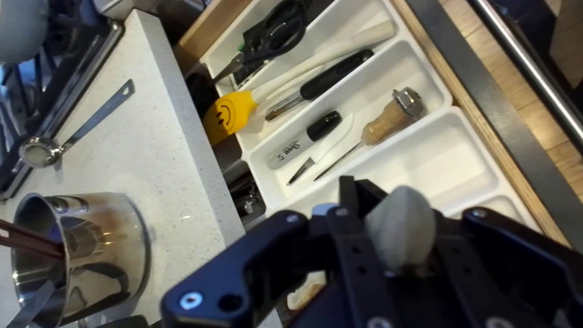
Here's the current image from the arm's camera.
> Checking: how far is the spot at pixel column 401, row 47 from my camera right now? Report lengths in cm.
38.5
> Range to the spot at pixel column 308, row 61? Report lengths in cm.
46.8
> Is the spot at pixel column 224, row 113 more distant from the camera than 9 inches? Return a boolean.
True
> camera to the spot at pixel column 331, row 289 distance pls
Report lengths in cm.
9.0
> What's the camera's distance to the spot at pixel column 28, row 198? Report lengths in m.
0.422
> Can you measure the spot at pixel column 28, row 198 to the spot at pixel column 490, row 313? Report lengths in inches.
20.3
